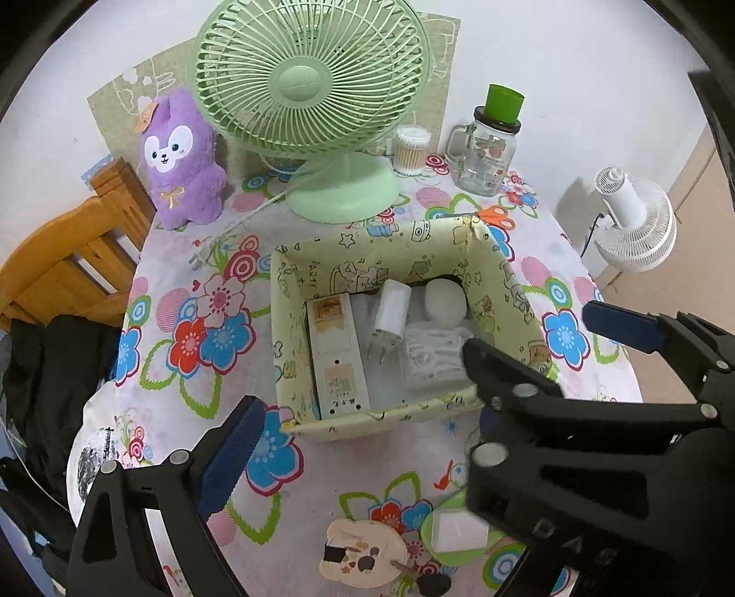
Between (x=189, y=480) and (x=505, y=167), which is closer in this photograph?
(x=189, y=480)

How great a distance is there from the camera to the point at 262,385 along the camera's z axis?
0.264m

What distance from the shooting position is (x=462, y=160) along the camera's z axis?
1.223 feet

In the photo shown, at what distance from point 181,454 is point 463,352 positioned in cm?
11.4

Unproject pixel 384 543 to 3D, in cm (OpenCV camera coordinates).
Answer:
(1.2, 19.6, 19.2)

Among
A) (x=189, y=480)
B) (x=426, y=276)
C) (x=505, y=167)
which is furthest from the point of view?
(x=505, y=167)

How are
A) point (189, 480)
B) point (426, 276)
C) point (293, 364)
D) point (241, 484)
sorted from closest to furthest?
1. point (189, 480)
2. point (293, 364)
3. point (241, 484)
4. point (426, 276)

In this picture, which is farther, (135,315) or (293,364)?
(135,315)

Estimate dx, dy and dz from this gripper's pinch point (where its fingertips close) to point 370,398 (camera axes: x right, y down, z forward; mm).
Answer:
(1, 37, 122)

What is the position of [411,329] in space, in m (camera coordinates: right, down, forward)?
(0.038, 0.009, 0.260)

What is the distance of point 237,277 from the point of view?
32.5 centimetres

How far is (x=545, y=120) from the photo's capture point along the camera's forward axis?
0.400m

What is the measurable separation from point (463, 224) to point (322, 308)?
0.157 meters

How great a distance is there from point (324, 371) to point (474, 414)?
0.497 feet

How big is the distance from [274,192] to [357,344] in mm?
302

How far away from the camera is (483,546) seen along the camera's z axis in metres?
0.169

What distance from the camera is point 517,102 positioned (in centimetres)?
25.4

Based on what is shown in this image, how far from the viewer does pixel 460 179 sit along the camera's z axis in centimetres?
39.9

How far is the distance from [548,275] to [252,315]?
39.0 cm

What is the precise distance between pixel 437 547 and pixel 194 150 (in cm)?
52.5

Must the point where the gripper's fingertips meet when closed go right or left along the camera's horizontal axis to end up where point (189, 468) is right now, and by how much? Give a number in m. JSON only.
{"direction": "left", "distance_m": 0.055}

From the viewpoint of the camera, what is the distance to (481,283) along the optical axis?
253mm

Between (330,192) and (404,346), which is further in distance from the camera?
(330,192)

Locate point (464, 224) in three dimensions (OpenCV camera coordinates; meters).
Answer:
(0.086, -0.089, 0.239)

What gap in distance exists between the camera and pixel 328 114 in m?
0.193

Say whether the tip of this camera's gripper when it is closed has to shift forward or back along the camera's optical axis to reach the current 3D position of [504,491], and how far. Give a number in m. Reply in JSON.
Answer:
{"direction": "back", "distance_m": 0.085}

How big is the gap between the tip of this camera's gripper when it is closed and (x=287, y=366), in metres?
0.075
